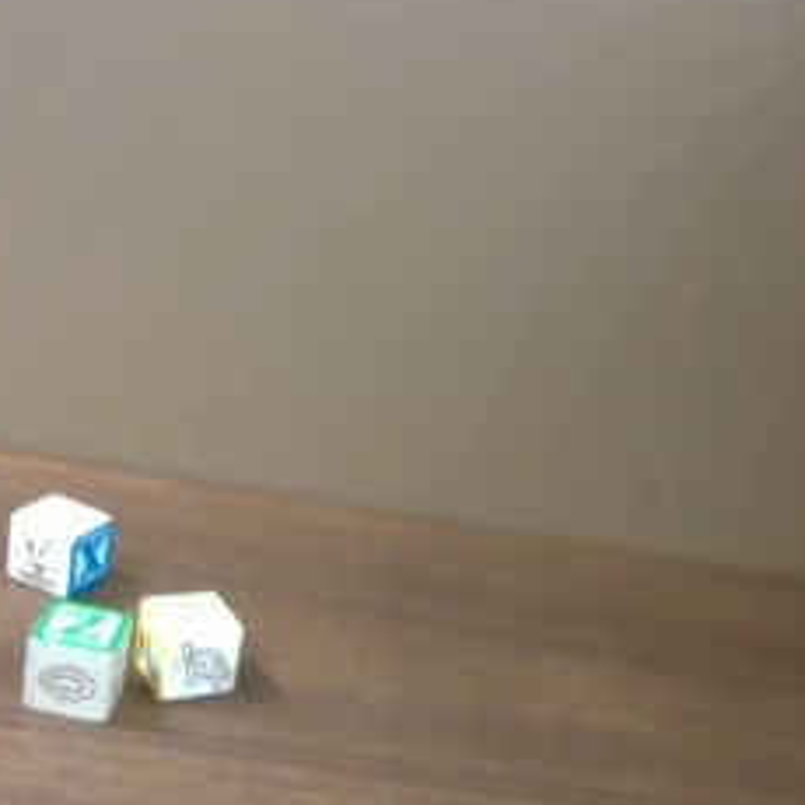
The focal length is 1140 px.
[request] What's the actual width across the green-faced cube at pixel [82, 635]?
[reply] 3.2 cm
